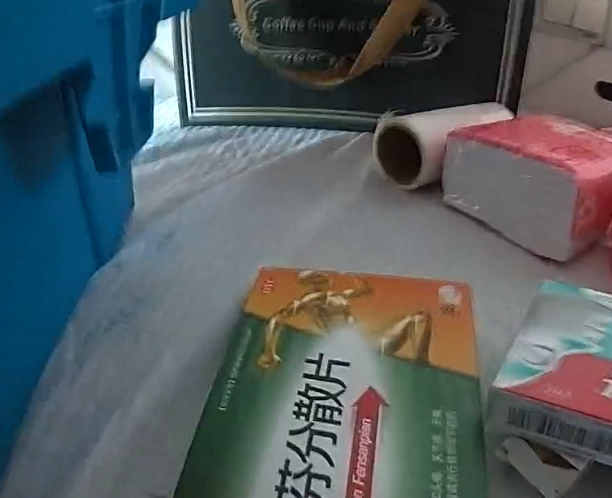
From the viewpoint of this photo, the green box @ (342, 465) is 12 cm away.
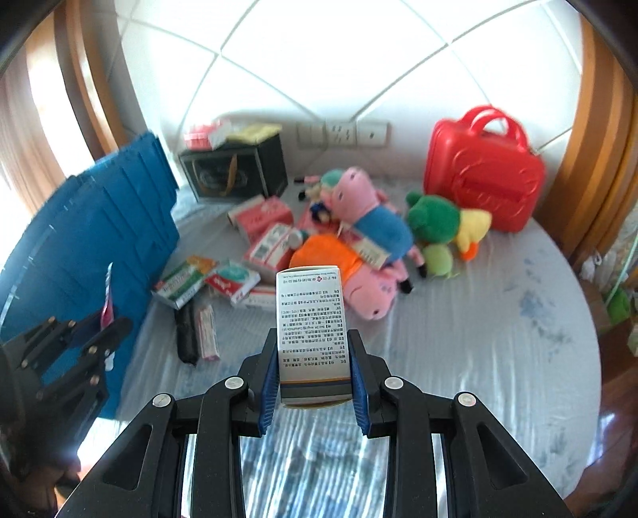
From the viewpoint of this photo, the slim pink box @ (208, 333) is 41 cm away.
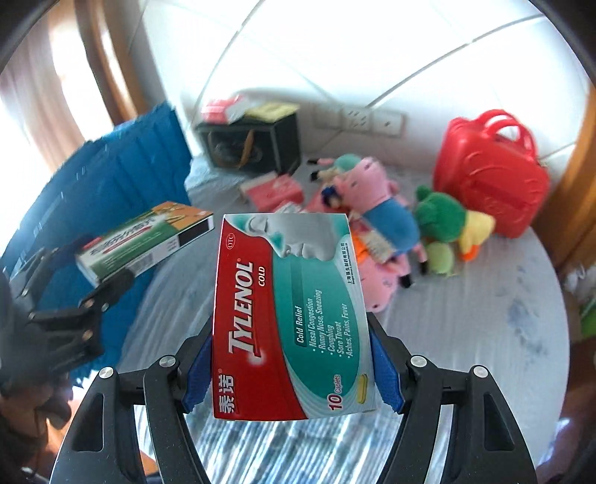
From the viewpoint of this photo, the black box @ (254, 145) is 54 cm away.
